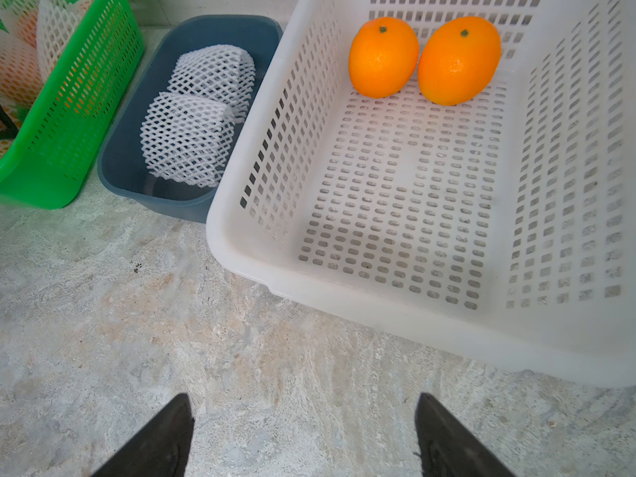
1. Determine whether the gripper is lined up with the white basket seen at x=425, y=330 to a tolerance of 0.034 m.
no
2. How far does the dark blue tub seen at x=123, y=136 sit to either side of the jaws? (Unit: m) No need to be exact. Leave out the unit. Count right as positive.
-0.20
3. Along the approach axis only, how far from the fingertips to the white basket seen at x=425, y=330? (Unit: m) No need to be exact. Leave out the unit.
0.05
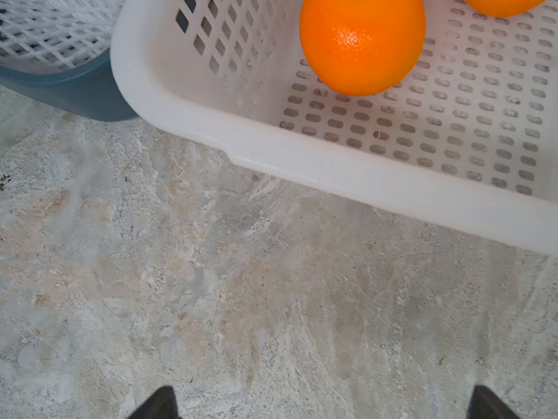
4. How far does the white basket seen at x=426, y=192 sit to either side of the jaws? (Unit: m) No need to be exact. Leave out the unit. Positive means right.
0.04
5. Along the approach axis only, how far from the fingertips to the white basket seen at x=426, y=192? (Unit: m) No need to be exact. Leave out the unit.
0.05
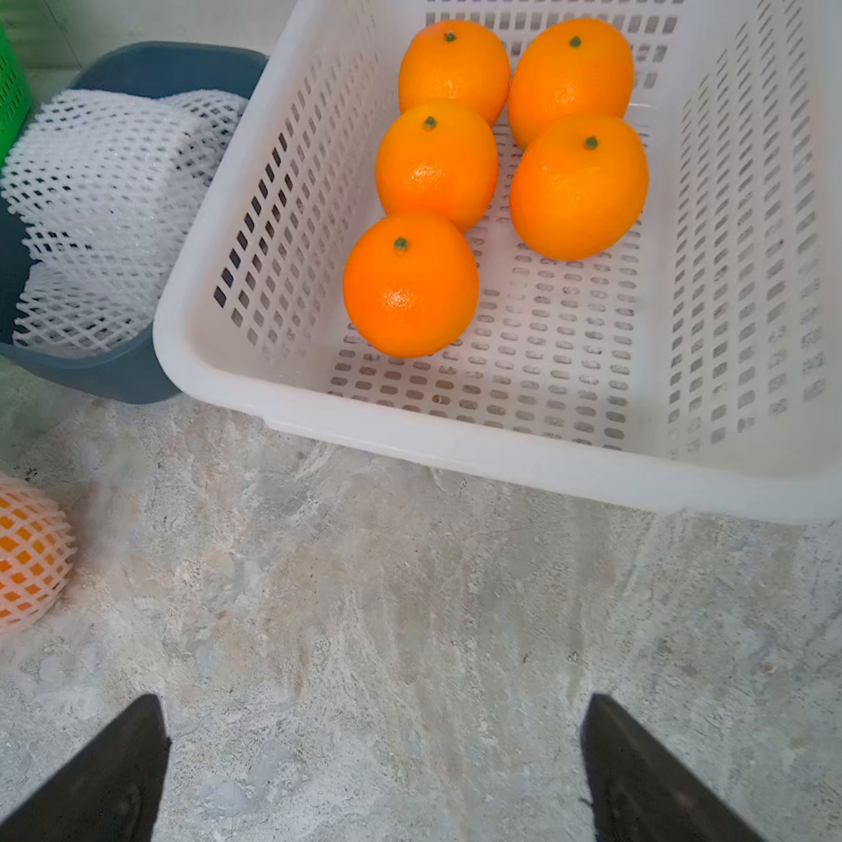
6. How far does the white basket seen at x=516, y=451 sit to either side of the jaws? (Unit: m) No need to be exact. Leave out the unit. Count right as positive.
0.05
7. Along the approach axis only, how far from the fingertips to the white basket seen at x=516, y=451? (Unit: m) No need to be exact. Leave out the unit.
0.08
